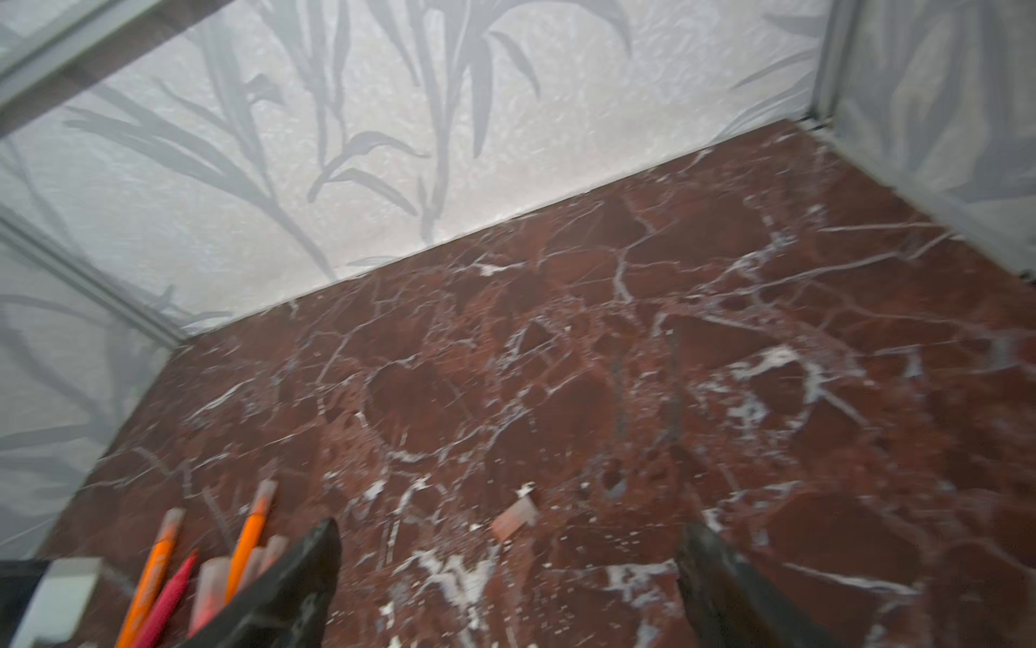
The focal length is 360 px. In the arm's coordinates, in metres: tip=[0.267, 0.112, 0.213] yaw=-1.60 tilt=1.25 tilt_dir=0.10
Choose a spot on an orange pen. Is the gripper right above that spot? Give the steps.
Orange pen: at (267, 487)
Spot straight below the gripper: (620, 630)
Gap right in the picture: about -0.351 m
Gap up in the picture: about 0.133 m
Picture right, in the arm's axes = (cos(yaw), sin(yaw)) = (cos(-1.60), sin(-1.60)) = (-0.029, -1.000)
Picture up, in the arm's axes = (-sin(yaw), cos(yaw)) = (1.000, -0.029)
Move = gap right * picture right + gap up * picture up = -0.351 * (-0.029, -1.000) + 0.133 * (1.000, -0.029) = (0.143, 0.347) m
Goal = tip + move = (0.267, 0.112) + (0.143, 0.347) = (0.410, 0.459) m
Length of the move = sqrt(0.143^2 + 0.347^2) = 0.375 m
Lined up (within 0.02 m)? 0.375 >= 0.02, so no
